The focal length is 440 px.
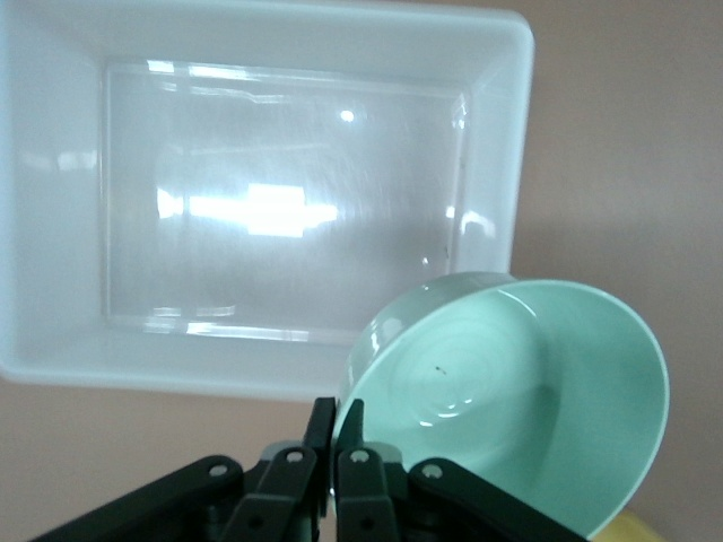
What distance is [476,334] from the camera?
7.49 inches

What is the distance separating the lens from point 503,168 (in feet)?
0.906

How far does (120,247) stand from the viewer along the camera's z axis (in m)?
0.367

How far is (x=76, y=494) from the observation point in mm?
395

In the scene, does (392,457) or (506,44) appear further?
(506,44)

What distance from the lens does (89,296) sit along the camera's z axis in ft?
1.177

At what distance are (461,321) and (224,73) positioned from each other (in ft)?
0.946

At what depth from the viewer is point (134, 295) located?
0.373 meters

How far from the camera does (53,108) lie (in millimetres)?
305

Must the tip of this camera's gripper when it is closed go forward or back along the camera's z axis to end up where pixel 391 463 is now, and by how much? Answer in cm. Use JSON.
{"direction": "back", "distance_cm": 4.1}

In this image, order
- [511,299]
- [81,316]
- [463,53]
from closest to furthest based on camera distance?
[511,299] < [463,53] < [81,316]

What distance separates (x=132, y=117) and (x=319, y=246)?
0.602 ft

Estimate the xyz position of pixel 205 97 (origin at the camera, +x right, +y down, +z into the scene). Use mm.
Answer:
(-130, -144, 352)

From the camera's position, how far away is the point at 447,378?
195mm

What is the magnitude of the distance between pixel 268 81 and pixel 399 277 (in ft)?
0.630

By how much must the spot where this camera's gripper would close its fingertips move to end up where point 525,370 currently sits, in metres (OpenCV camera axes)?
(0.082, -0.020, 0.031)

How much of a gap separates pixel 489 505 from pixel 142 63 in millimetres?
391

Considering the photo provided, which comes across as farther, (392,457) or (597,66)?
(597,66)

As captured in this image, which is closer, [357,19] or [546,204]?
[357,19]

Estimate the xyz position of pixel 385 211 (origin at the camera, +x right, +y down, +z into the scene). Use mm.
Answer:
(17, -54, 366)

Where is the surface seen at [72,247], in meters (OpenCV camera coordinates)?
(-0.225, -0.022, 0.335)

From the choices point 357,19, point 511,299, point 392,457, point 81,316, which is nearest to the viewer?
point 392,457

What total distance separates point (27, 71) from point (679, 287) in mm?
522

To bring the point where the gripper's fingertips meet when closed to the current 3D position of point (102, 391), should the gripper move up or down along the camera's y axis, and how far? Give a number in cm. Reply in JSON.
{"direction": "down", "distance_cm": 4.0}

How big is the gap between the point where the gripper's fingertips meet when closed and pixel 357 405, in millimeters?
22

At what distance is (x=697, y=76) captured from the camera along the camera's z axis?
35.7 centimetres

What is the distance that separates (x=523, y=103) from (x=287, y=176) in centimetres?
18.9
